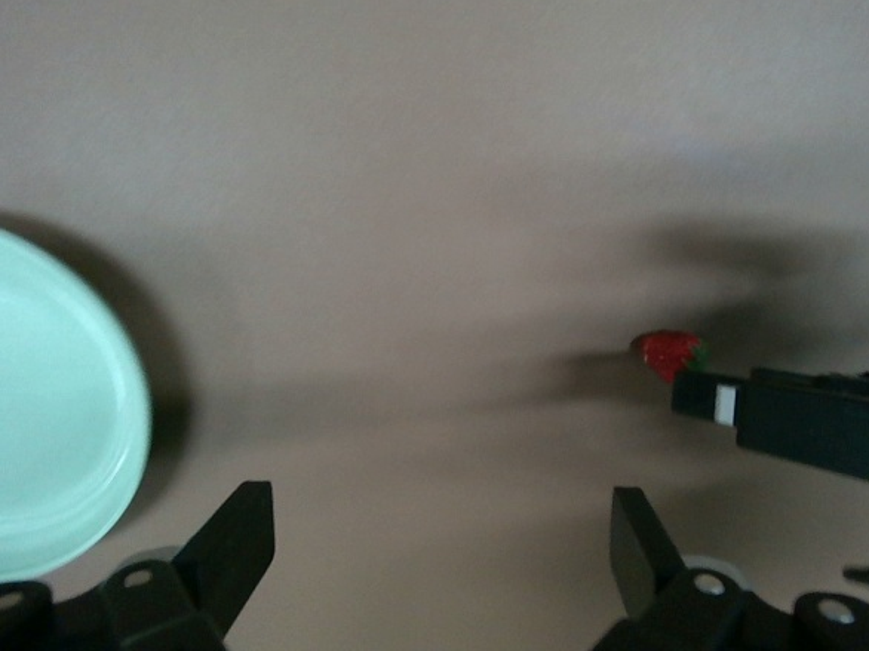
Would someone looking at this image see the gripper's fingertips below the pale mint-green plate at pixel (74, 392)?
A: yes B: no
A: yes
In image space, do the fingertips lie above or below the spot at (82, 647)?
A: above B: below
A: above
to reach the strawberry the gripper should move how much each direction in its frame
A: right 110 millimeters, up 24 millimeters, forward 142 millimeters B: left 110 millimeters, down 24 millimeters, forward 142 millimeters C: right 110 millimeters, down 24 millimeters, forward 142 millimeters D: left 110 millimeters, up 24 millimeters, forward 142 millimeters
A: right 110 millimeters, up 24 millimeters, forward 142 millimeters
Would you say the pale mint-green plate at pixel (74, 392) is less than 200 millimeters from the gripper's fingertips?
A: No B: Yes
A: No
